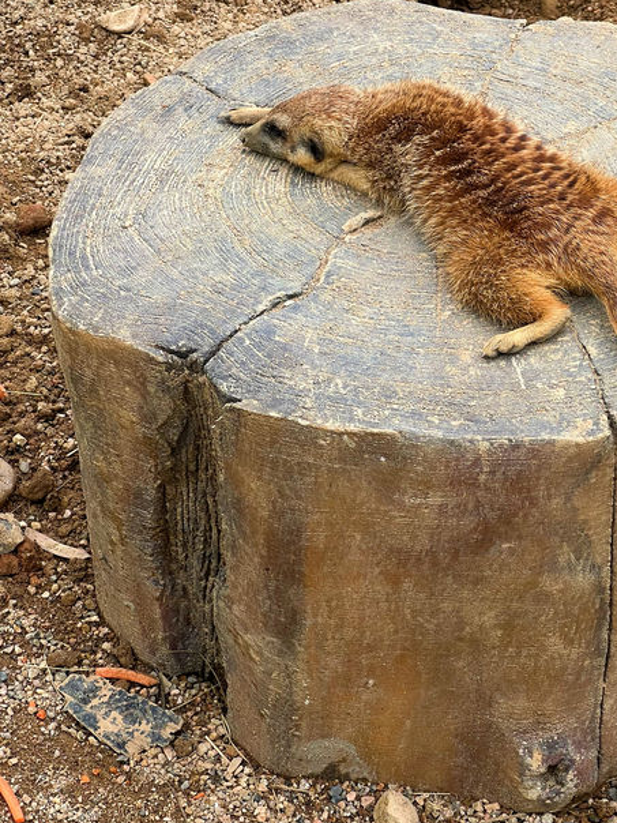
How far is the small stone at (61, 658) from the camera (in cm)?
279.1
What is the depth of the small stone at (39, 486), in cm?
316.6
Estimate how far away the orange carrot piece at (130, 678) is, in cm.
275.2
